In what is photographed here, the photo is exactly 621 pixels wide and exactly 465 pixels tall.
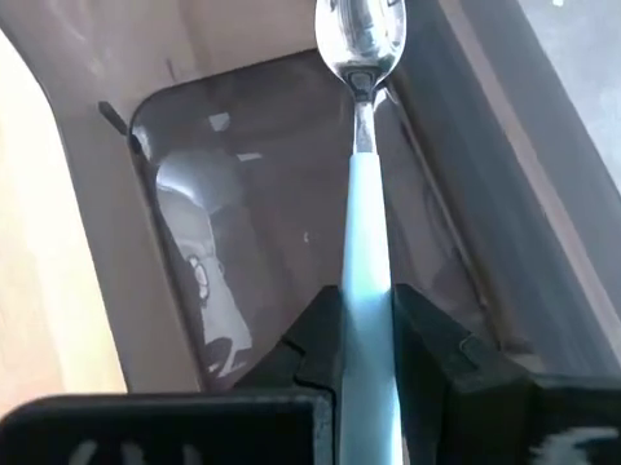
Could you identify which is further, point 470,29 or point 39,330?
point 470,29

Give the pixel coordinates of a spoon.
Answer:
(364,194)

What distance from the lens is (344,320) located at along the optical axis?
9.0 cm

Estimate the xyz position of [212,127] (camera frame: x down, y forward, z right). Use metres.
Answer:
(-0.048, 0.194, -0.045)

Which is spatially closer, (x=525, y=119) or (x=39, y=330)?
(x=39, y=330)

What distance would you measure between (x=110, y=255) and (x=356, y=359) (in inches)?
5.16

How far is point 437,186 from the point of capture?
192mm

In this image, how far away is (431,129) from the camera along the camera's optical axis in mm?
197

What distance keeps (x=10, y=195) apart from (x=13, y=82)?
0.178ft

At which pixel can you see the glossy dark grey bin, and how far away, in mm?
[238,206], 186 mm

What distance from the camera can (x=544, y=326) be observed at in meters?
0.177

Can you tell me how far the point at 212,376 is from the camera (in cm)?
17.0

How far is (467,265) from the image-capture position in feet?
0.609

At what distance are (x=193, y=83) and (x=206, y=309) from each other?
10.5 cm

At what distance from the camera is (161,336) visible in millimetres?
173

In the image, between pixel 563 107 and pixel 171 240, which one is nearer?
pixel 171 240

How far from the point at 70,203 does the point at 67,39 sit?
8.1 cm

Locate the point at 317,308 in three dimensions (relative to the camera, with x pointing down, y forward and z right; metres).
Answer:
(0.016, 0.090, 0.002)

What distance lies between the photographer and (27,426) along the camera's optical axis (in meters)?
0.036
